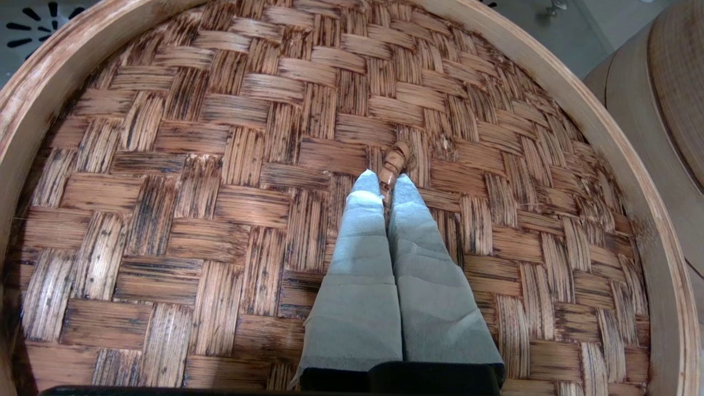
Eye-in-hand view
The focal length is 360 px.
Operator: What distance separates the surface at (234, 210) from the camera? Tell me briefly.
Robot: Looks like 122 millimetres.
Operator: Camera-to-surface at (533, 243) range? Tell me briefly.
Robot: 145 millimetres, roughly.
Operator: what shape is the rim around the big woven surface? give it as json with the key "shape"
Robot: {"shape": "round"}
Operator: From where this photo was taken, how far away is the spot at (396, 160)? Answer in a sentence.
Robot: I'd estimate 141 millimetres.
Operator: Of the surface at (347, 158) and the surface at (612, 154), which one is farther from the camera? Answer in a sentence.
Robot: The surface at (612, 154) lies farther out.
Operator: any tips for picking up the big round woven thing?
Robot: grip it by the raised rim
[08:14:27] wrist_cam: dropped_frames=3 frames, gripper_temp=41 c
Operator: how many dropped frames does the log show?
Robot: 3 frames
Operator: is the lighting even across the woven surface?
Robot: no, some strips have bright shiny glare while others look darker.
